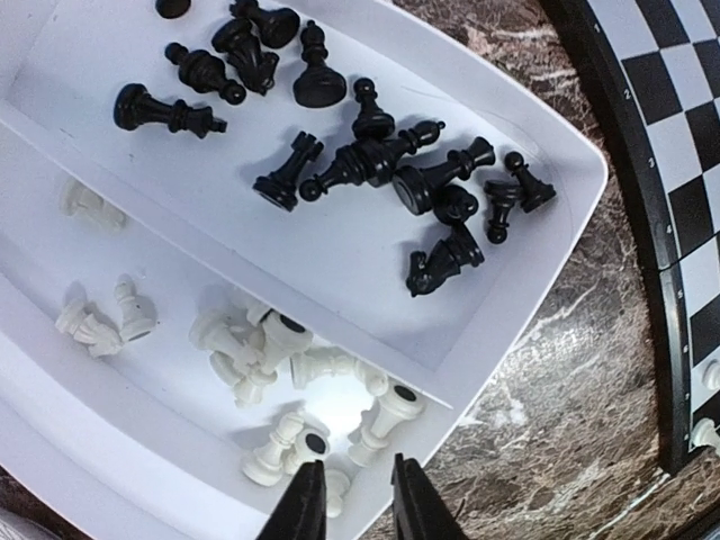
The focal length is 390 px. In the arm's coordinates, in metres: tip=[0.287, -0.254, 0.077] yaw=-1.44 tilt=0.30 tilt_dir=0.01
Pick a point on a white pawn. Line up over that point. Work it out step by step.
White pawn: at (263, 467)
Spot straight below the gripper: (352, 384)
Offset right in the picture: about -0.039 m
Offset up in the picture: about -0.034 m
Picture right, in the arm's axes = (cos(yaw), sin(yaw)) = (cos(-1.44), sin(-1.44)) = (0.130, -0.991)
Picture up, in the arm's axes = (-sin(yaw), cos(yaw)) = (0.991, 0.130)
Move = offset right * picture right + offset up * picture up = -0.039 * (0.130, -0.991) + (-0.034) * (0.991, 0.130) = (-0.039, 0.034) m
Target = tip + move = (0.287, -0.254) + (-0.039, 0.034) = (0.248, -0.220) m
Length of the move = sqrt((-0.039)^2 + 0.034^2) = 0.052 m
Lined up before moving (within 0.02 m)? 0.052 >= 0.02, so no
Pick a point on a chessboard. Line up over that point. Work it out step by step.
Chessboard: at (646, 55)
Spot straight below the gripper: (352, 384)
Offset right in the picture: about 0.138 m
Offset up in the picture: about 0.146 m
Picture right, in the arm's axes = (cos(yaw), sin(yaw)) = (cos(-1.44), sin(-1.44)) = (0.130, -0.991)
Picture up, in the arm's axes = (-sin(yaw), cos(yaw)) = (0.991, 0.130)
Move = offset right * picture right + offset up * picture up = 0.138 * (0.130, -0.991) + 0.146 * (0.991, 0.130) = (0.163, -0.118) m
Target = tip + move = (0.287, -0.254) + (0.163, -0.118) = (0.450, -0.372) m
Length of the move = sqrt(0.163^2 + (-0.118)^2) = 0.201 m
Lined up before moving (within 0.02 m)? 0.201 >= 0.02, so no
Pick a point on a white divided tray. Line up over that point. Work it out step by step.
White divided tray: at (146, 419)
Spot straight below the gripper: (352, 384)
Offset right in the picture: about -0.090 m
Offset up in the picture: about -0.014 m
Picture right, in the arm's axes = (cos(yaw), sin(yaw)) = (cos(-1.44), sin(-1.44)) = (0.130, -0.991)
Picture up, in the arm's axes = (-sin(yaw), cos(yaw)) = (0.991, 0.130)
Move = offset right * picture right + offset up * picture up = -0.090 * (0.130, -0.991) + (-0.014) * (0.991, 0.130) = (-0.026, 0.087) m
Target = tip + move = (0.287, -0.254) + (-0.026, 0.087) = (0.261, -0.167) m
Length of the move = sqrt((-0.026)^2 + 0.087^2) = 0.091 m
Lined up before moving (within 0.02 m)? 0.091 >= 0.02, so no
